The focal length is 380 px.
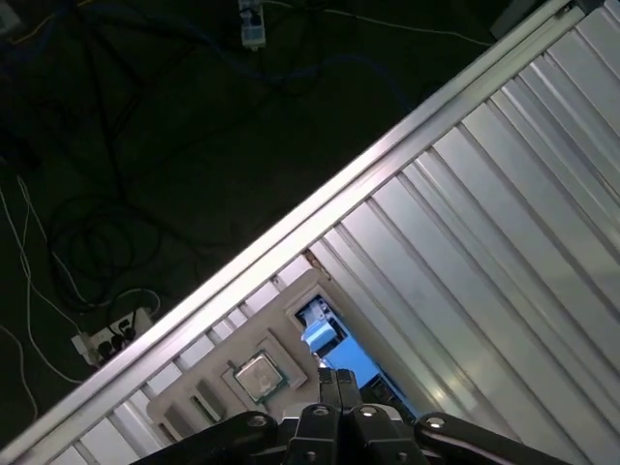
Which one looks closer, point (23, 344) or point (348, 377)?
point (348, 377)

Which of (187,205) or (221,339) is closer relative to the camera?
(221,339)

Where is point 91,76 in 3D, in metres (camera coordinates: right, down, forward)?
(-0.547, -0.405, 0.949)

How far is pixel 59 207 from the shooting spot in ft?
3.852

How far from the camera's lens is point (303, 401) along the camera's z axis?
1.144 ft

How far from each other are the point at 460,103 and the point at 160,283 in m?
1.039

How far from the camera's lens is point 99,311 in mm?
1170

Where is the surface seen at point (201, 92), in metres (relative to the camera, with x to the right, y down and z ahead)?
(-0.341, -0.454, 1.192)

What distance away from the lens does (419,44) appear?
48.39 inches

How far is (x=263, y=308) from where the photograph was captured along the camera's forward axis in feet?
1.183

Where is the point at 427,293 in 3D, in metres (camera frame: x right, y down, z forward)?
(0.114, 0.054, 0.373)

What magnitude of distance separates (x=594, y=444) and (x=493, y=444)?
390 millimetres

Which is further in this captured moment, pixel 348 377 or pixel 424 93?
pixel 424 93

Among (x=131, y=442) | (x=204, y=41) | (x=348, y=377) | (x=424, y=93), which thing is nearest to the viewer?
(x=348, y=377)

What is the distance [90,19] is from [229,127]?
0.443 m

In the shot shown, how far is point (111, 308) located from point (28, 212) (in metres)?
0.395

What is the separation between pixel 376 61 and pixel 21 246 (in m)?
1.254

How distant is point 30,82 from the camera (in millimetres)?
1172

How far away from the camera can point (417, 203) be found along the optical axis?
376 millimetres

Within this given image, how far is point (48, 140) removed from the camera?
3.850 feet

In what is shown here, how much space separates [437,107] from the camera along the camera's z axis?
37.9cm

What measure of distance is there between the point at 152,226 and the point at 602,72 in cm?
112.3

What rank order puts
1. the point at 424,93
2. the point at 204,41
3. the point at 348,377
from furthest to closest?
the point at 424,93
the point at 204,41
the point at 348,377
